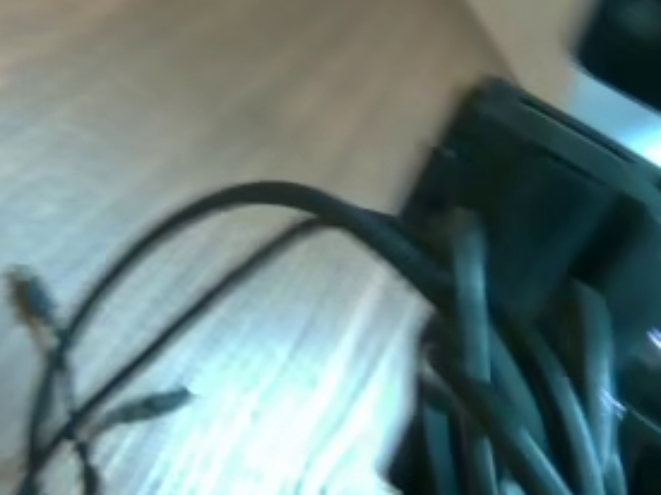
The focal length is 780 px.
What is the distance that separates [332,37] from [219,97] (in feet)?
0.500

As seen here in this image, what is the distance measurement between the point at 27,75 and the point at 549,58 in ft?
1.954

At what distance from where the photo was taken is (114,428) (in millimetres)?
324

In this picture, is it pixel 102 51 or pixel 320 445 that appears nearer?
pixel 102 51

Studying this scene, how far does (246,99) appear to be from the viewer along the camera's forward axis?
46.3 centimetres

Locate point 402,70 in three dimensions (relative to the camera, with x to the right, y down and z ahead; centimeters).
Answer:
(5.7, -14.4, 63.2)

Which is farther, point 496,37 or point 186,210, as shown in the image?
point 496,37

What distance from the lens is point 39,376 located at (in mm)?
305

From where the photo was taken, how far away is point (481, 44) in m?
0.783

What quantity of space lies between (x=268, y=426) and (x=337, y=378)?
2.56 inches

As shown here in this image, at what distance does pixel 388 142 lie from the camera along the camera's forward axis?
57.6 centimetres

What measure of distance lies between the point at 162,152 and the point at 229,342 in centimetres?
10.3

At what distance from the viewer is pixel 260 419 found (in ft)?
1.277

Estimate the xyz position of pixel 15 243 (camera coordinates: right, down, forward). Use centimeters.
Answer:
(-13.1, -0.1, 31.4)

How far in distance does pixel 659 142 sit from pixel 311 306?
10.39 inches

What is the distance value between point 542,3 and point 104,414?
2.048 feet

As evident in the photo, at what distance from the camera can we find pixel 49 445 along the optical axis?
29.9 cm

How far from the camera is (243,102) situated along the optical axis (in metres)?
0.460

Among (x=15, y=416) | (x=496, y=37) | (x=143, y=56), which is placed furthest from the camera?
(x=496, y=37)

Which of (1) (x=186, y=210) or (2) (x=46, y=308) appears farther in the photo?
(1) (x=186, y=210)

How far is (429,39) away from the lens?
693mm

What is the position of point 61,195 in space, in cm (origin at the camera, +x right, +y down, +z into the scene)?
(-12.1, -2.3, 33.9)

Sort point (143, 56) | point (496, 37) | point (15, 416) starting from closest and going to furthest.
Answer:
point (15, 416) → point (143, 56) → point (496, 37)
